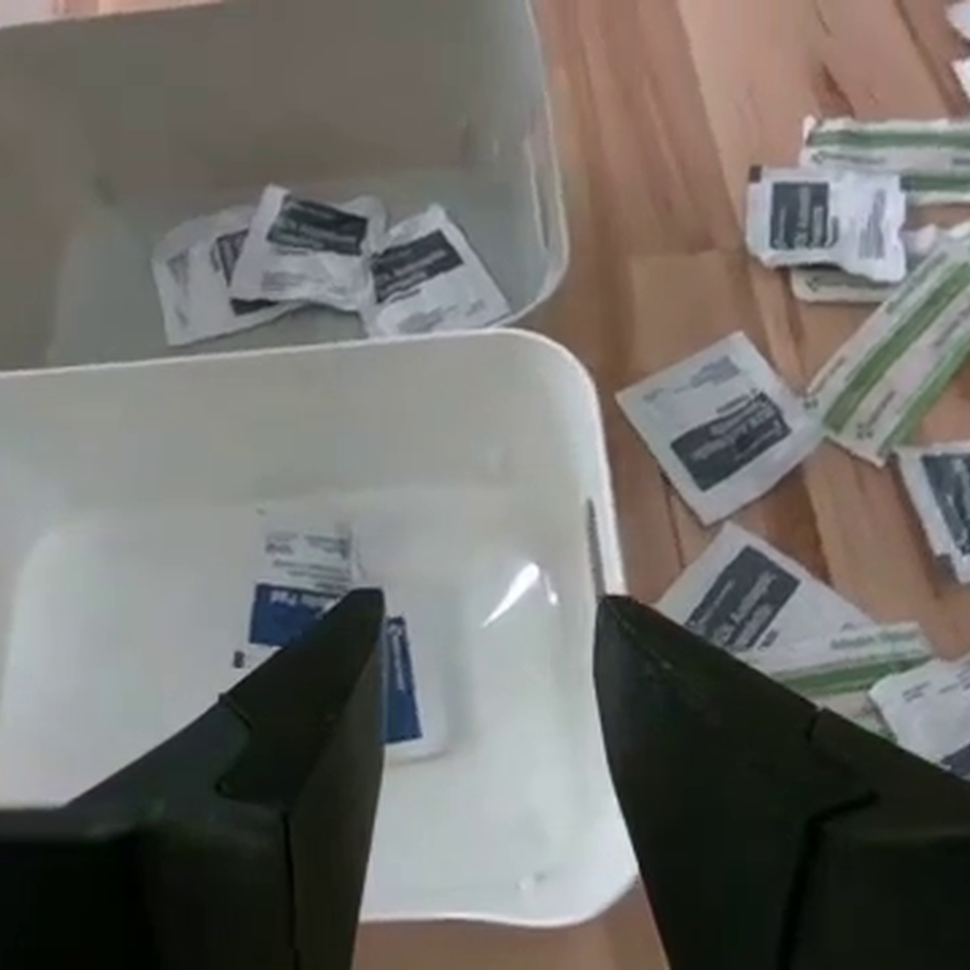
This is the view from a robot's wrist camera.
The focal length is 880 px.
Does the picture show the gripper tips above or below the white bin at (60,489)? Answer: below
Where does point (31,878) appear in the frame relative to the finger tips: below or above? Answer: below
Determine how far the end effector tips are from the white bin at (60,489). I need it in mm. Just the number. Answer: 214
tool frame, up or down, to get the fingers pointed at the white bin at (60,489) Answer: down
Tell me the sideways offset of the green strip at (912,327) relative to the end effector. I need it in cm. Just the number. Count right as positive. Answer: 15.8
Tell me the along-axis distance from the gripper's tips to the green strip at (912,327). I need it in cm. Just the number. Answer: 20.8
